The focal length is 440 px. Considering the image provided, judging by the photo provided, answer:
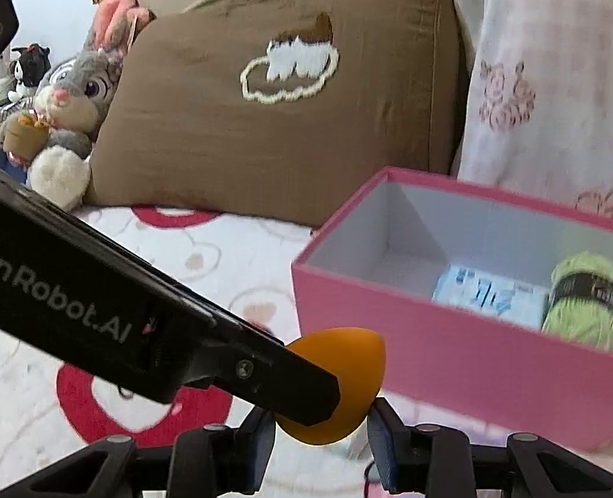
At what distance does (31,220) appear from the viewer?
0.055 meters

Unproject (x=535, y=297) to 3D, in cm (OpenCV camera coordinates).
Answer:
(23.5, 4.5, 41.1)

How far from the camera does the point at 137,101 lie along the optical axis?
68.7 centimetres

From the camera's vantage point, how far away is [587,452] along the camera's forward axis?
279 mm

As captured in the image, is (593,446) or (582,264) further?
(582,264)

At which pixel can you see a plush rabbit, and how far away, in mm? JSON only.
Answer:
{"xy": [68, 113], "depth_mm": 736}

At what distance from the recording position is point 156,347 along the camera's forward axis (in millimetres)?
71

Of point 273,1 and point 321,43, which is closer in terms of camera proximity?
point 321,43

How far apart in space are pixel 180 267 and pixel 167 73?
1.108 ft

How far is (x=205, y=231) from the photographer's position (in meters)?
0.616

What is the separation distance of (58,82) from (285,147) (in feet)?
1.753

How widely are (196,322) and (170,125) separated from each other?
630 millimetres

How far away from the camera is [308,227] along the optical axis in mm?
589

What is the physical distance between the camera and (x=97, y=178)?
2.372ft

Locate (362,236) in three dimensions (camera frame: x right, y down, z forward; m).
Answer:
(0.057, -0.013, 0.456)

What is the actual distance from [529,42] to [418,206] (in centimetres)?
22.1

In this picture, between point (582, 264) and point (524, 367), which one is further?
point (582, 264)

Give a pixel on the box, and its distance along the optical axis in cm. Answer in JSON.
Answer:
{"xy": [472, 380], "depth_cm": 30.5}

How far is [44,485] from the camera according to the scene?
0.203 ft

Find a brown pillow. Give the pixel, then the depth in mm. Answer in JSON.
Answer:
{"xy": [282, 101], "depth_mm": 542}
